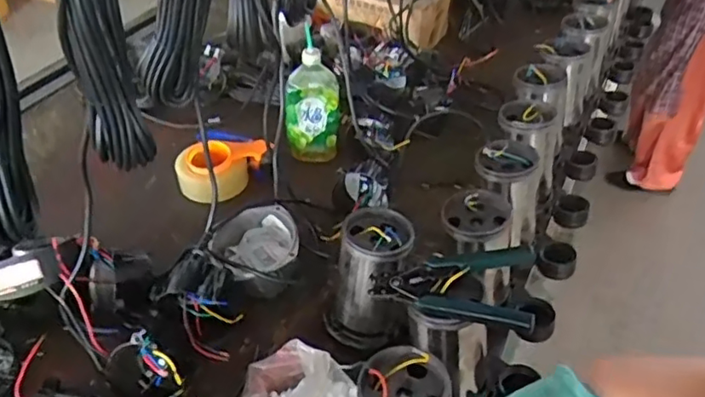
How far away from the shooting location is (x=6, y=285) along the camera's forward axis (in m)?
0.777

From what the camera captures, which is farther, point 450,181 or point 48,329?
point 450,181

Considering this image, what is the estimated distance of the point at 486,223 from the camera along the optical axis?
78.2 cm

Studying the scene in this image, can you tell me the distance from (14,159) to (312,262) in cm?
48.5

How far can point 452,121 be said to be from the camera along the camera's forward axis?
1.053m

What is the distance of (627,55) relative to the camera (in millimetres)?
1354

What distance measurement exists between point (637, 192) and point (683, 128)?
0.952 feet

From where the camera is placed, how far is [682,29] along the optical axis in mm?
1955

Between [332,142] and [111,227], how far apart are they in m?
0.404

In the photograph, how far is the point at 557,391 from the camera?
0.368 metres

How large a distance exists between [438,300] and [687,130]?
6.144ft

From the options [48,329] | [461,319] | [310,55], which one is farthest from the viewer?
[310,55]

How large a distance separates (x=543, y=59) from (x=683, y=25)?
118.8 centimetres

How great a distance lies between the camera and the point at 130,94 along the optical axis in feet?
1.991

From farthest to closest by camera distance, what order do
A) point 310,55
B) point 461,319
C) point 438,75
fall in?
point 438,75
point 310,55
point 461,319

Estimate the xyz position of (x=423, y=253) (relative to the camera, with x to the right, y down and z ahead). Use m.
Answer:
(0.115, 0.089, 0.977)

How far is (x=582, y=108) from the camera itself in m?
1.189

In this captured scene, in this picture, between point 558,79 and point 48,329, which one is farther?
point 558,79

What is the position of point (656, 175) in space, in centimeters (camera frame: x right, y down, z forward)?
(116.3, -8.9, 231.6)

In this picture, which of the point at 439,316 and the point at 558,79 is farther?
the point at 558,79

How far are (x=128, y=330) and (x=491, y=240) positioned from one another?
505mm

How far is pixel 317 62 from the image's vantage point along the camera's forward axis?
3.299ft

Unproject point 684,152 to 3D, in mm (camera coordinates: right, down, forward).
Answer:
(1170, -163, 2133)
